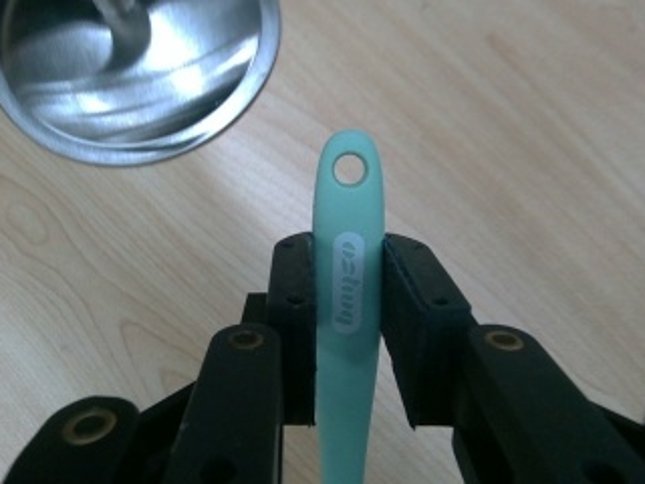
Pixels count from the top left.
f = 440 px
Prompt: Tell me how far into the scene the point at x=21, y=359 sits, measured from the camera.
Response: Around 18.4 centimetres

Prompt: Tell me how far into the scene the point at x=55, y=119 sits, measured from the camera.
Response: Around 20.3 centimetres

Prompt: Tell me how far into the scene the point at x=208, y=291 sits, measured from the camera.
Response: Around 19.3 centimetres

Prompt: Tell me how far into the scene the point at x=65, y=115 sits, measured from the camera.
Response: Around 20.4 centimetres

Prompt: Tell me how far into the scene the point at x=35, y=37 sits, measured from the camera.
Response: Around 21.0 centimetres

